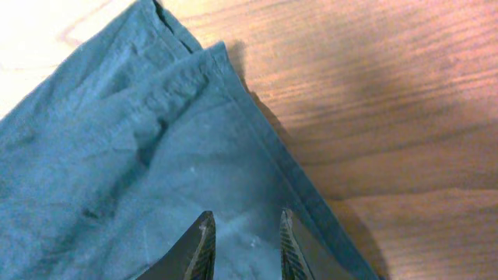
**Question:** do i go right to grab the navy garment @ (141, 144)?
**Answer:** Nope

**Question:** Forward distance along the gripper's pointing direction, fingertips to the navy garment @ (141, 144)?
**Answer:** The navy garment @ (141, 144) is 4.9 in ahead.

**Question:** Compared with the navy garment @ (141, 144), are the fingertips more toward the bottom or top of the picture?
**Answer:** The fingertips are closer to the bottom edge than the navy garment @ (141, 144).

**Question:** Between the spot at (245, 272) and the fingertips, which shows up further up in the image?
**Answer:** The fingertips are further up in the image.

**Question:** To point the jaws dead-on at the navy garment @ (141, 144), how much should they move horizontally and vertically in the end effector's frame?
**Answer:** It's 3.6 in left and 0.9 in down in the gripper's frame.

